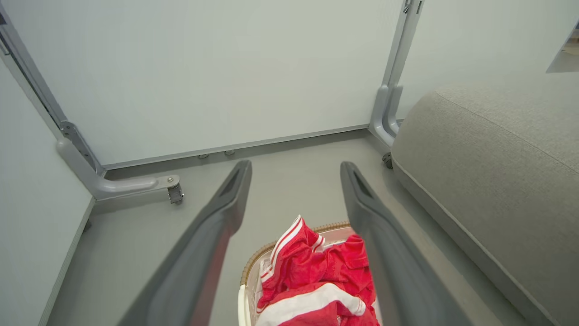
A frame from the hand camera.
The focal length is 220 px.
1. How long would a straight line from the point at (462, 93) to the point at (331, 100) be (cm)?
37.5 cm.
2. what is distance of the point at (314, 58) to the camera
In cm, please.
66.1 cm.
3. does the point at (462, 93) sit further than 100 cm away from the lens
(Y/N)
N.
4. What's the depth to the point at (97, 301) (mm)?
451 mm.
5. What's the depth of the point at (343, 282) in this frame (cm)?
40.7 cm.
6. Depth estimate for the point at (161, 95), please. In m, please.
0.591 m.
